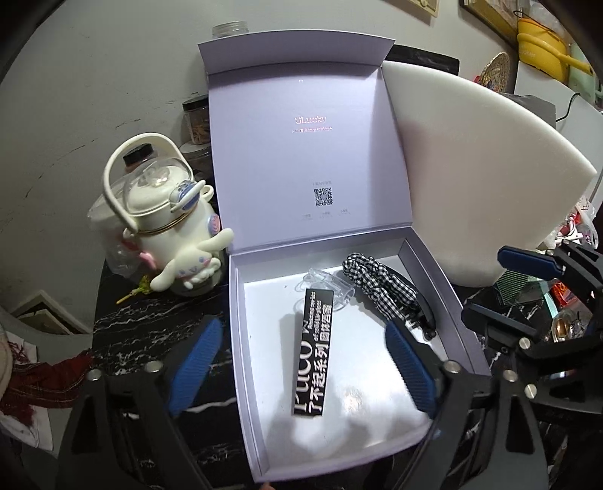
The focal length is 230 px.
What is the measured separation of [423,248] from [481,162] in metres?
0.123

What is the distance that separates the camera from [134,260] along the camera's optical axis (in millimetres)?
235

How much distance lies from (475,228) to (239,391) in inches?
11.71

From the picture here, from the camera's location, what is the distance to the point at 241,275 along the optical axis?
0.268 m

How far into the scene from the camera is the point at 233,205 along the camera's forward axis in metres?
0.233

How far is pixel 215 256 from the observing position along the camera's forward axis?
0.228m

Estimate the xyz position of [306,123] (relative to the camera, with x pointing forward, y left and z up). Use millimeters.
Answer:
(226, -6, 145)

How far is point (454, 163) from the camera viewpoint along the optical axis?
0.631 ft

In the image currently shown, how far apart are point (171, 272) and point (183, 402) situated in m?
0.161

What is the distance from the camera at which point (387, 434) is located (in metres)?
0.164

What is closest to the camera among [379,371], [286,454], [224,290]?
[286,454]

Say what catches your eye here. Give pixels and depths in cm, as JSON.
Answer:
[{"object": "black carton", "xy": [314, 352], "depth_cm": 18.9}, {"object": "black-and-white checked scrunchie", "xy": [380, 284], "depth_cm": 24.2}, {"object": "black table", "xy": [143, 324], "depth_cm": 24.6}, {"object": "matching raised lid", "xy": [305, 150], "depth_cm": 23.2}]

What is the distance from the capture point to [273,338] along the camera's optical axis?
237 mm

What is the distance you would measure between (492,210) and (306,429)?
30.1 centimetres

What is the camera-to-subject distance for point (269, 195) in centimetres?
23.6

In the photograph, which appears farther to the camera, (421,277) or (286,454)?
(421,277)

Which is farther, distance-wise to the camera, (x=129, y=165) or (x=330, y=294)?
(x=129, y=165)

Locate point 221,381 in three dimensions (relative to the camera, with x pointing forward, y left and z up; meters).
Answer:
(0.208, 0.084, -0.133)
